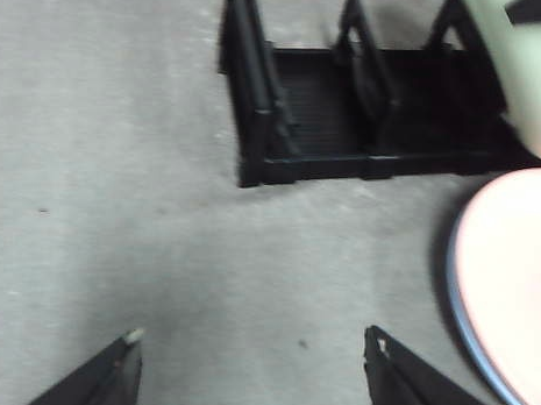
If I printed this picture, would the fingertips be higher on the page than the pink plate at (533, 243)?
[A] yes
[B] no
B
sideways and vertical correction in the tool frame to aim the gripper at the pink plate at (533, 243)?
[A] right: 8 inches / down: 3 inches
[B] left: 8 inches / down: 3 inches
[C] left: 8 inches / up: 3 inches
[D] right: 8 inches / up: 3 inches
A
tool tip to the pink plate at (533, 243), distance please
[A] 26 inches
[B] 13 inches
B
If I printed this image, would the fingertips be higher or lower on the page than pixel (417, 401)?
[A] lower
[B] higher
B
